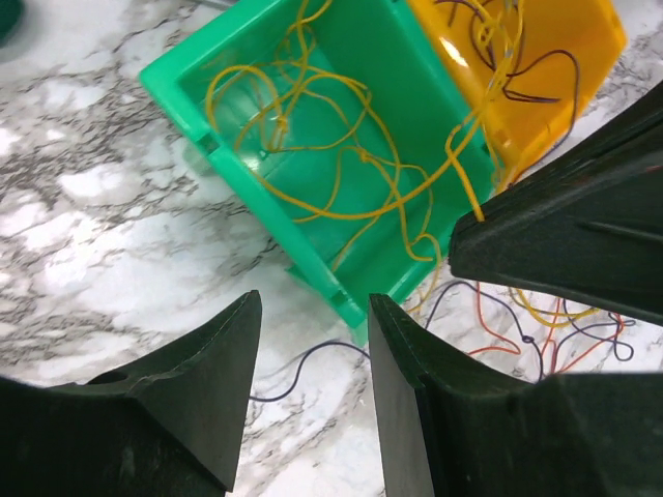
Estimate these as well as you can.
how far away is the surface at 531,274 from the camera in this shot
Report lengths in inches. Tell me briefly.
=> In camera coordinates, the surface at 531,274 has a depth of 4.8 inches.
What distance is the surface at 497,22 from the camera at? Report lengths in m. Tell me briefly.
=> The camera sees the surface at 497,22 at a depth of 0.285 meters.
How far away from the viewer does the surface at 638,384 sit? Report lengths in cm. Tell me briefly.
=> The z-distance from the camera to the surface at 638,384 is 3.4 centimeters.
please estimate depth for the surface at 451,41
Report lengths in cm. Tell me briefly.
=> From the viewpoint of this photo, the surface at 451,41 is 19.7 centimeters away.
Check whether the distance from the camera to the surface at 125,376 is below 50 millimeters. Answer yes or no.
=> no
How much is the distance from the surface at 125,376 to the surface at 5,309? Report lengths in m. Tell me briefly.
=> Measured in 3D, the distance from the surface at 125,376 to the surface at 5,309 is 0.185 meters.
